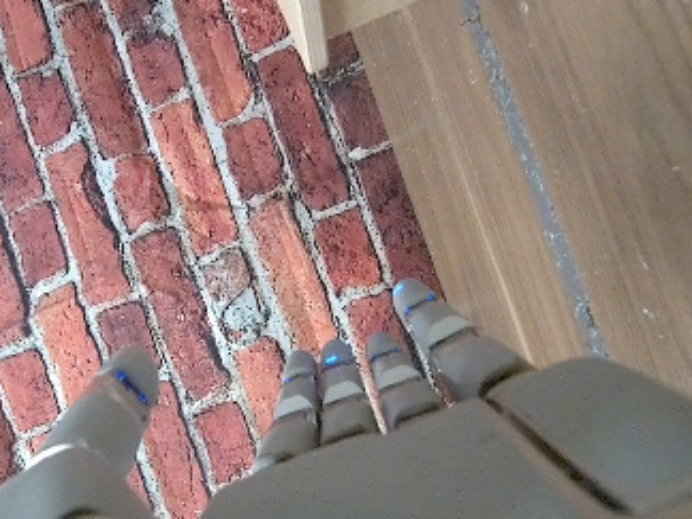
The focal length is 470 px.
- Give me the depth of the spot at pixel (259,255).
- Approx. 55.0 cm.
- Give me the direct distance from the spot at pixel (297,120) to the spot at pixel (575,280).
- Approx. 37.5 cm.
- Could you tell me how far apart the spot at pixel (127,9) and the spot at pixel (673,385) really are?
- Approx. 64.3 cm.
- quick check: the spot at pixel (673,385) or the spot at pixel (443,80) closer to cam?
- The spot at pixel (673,385).
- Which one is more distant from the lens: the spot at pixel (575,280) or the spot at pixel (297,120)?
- The spot at pixel (297,120).
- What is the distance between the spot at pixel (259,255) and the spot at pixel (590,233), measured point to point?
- Approx. 36.1 cm.
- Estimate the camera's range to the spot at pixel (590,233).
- Approx. 26.9 cm.
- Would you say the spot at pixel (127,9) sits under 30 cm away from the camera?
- No.
